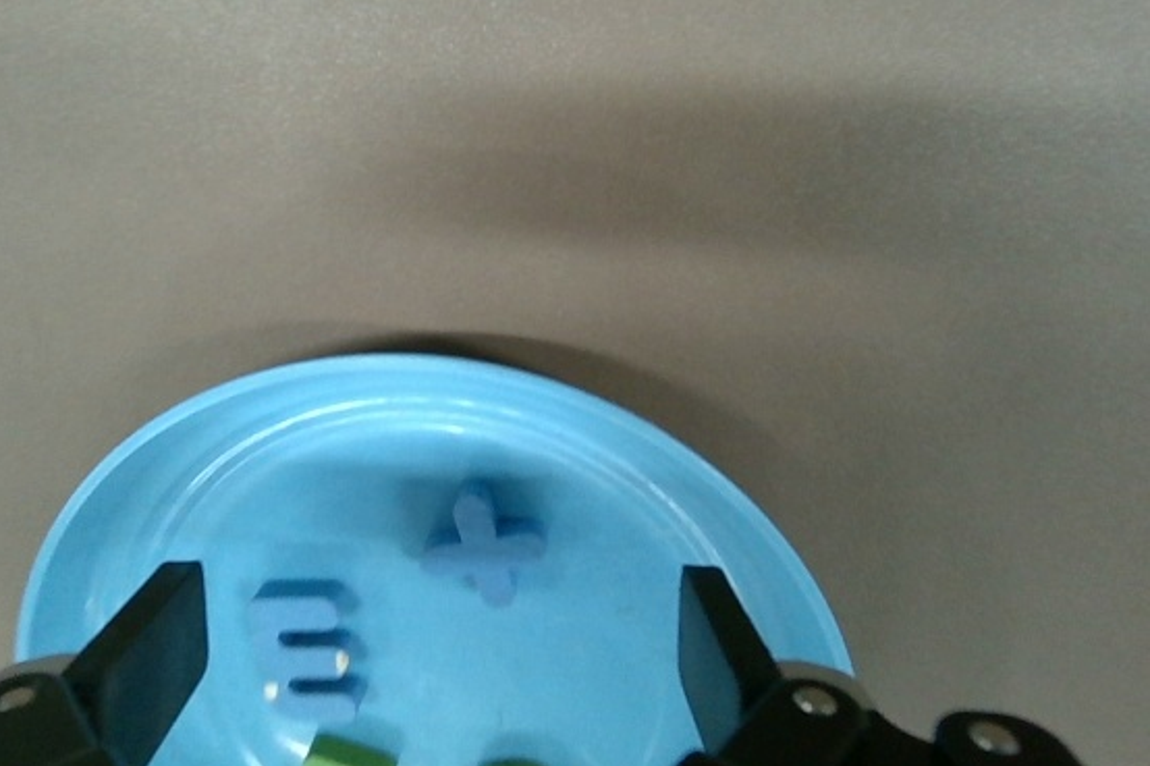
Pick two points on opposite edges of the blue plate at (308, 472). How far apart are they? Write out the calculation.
Physical size ≈ 17.3 cm
Edge pixels: (32, 575), (808, 575)
Size in the image = 808 - 32 = 776 px
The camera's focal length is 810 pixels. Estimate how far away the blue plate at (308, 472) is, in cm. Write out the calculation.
Depth = focal length × physical size / size in the image = 810 × 17.3 / 776 = 18.1 cm
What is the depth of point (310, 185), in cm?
18.2
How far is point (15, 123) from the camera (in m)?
0.18
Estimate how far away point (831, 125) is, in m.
0.17
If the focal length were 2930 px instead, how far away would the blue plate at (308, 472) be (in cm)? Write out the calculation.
Depth = focal length × physical size / size in the image = 2930 × 17.3 / 776 = 65.3 cm
